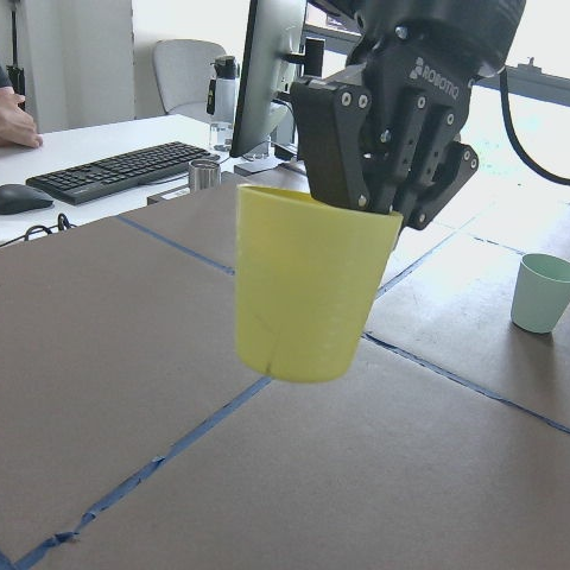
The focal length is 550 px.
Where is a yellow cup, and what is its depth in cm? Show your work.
Pixel: (311, 258)
Endpoints: (236, 274), (371, 303)
Size in the image = √((371 − 236)² + (303 − 274)²) = 138 px
True size ≈ 6.9 cm
Depth = focal length × true size / size in the image = 550 × 6.9 / 138 = 27.5 cm
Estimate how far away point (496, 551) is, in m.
0.412
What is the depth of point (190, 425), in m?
0.477
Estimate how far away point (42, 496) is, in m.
0.396
